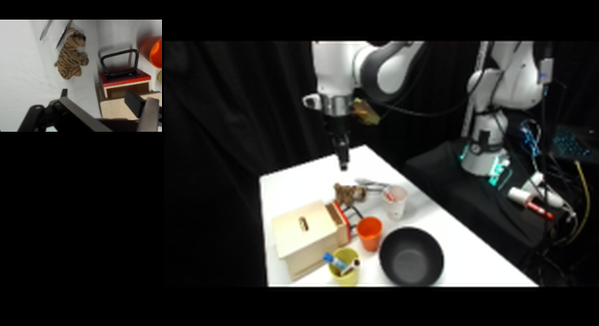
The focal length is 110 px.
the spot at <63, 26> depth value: 310 mm
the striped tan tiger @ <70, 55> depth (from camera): 282 mm
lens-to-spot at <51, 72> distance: 373 mm
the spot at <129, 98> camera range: 141 mm
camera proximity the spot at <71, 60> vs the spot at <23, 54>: The spot at <71, 60>
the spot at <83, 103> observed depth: 423 mm
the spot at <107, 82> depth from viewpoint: 293 mm
